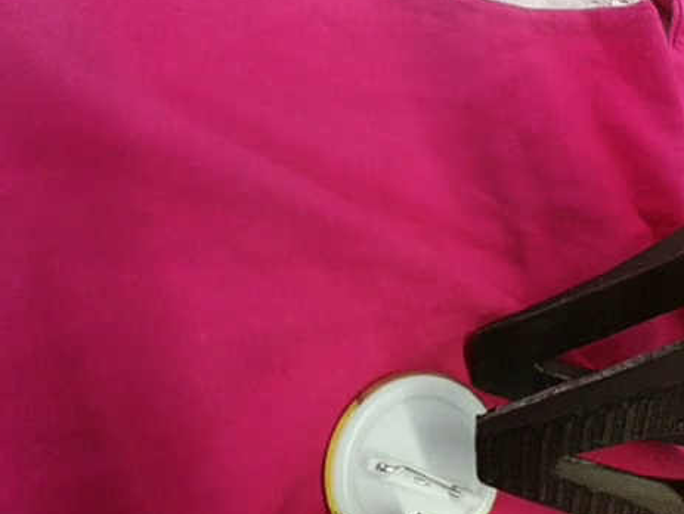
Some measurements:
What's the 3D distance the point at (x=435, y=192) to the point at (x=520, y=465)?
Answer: Close to 65 mm.
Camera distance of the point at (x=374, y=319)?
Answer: Somewhere near 103 mm.
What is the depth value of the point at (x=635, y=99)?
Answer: It's about 148 mm away.
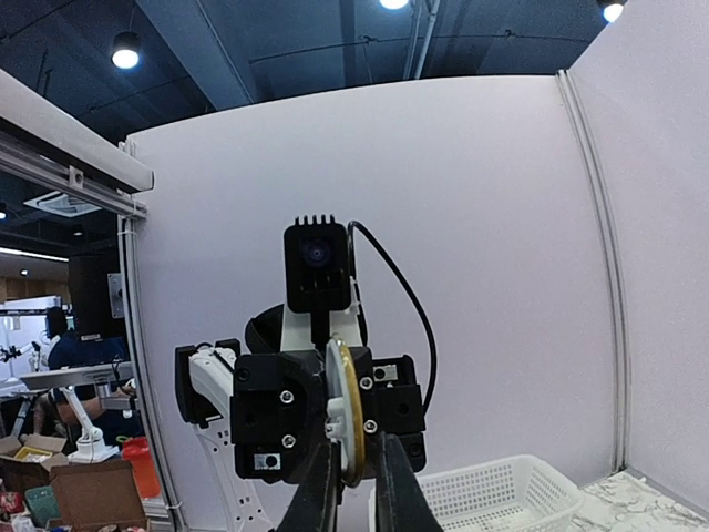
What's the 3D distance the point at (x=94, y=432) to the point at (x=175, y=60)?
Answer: Close to 2913 mm.
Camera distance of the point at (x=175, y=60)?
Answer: Somewhere near 2724 mm.
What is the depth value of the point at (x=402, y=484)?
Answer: It's about 71 mm away.
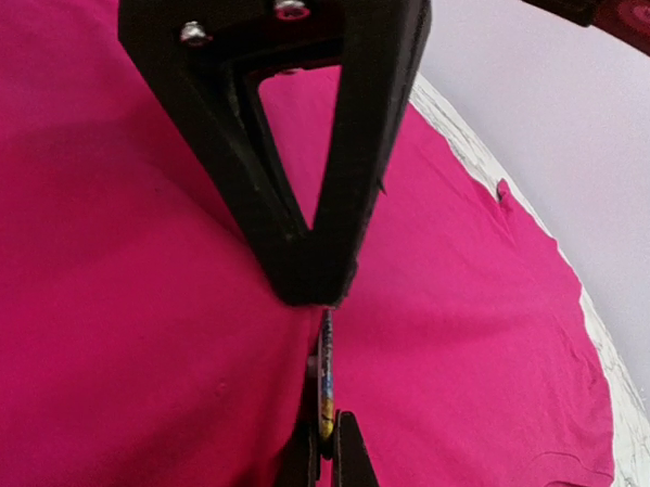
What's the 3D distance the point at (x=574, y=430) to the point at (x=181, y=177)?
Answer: Close to 290 mm.
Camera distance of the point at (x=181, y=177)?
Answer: Somewhere near 126 mm.
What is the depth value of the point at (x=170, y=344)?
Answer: It's about 90 mm away.
